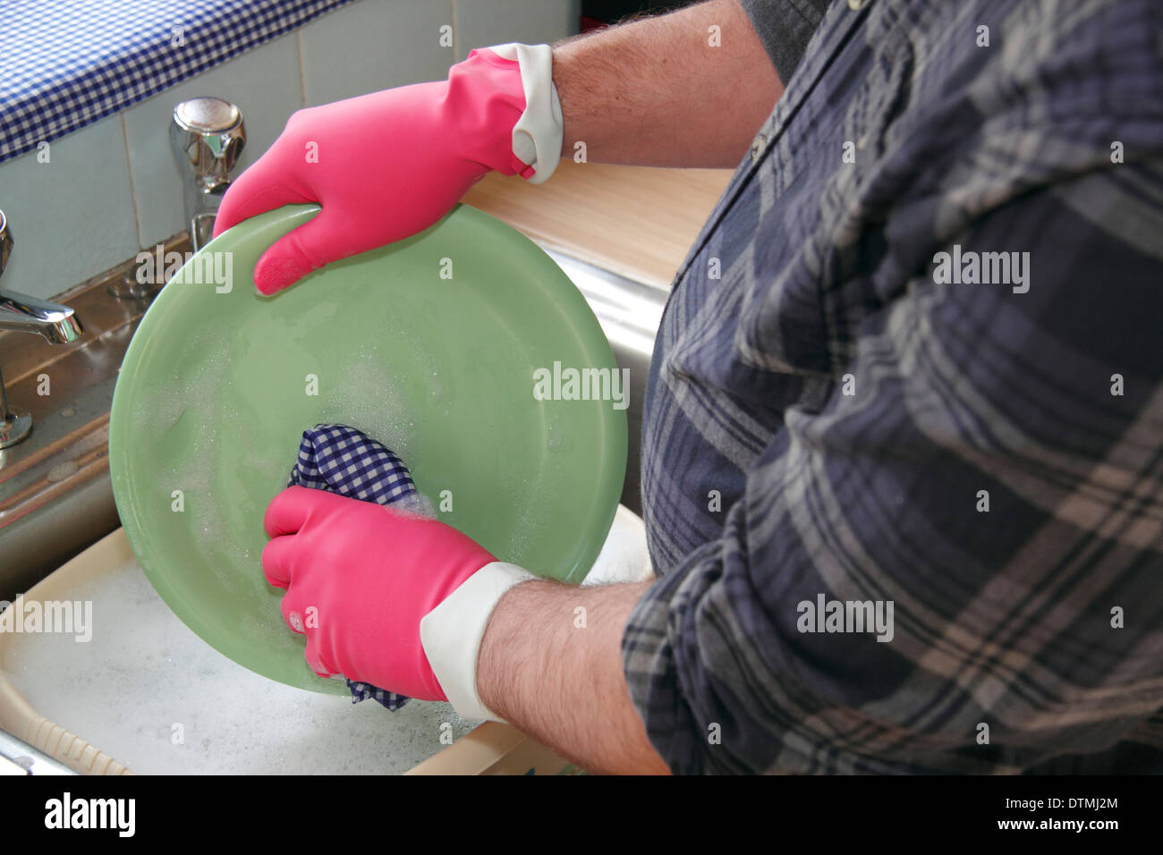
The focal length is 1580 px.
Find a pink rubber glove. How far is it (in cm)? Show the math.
Pixel: (382, 165)
Opposite edges: (214, 234), (522, 89)
Size in pixels = sqrt((522 - 214)^2 + (234 - 89)^2) = 340 px
Actual size: about 17.4 cm
Depth = focal length * actual size / size in pixels = 1580 * 17.4 / 340 = 80.9 cm
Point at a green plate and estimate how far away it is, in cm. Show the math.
Pixel: (371, 376)
Opposite edges: (109, 467), (612, 355)
Size in pixels = sqrt((612 - 109)^2 + (467 - 355)^2) = 515 px
Actual size: about 27.8 cm
Depth = focal length * actual size / size in pixels = 1580 * 27.8 / 515 = 85.3 cm
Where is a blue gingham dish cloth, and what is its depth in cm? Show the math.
Pixel: (361, 483)
Opposite edges: (343, 425), (396, 708)
Size in pixels = sqrt((396 - 343)^2 + (708 - 425)^2) = 288 px
Actual size: about 15.1 cm
Depth = focal length * actual size / size in pixels = 1580 * 15.1 / 288 = 82.8 cm
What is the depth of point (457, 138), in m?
0.813
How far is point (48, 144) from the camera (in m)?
0.934
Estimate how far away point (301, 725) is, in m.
0.869
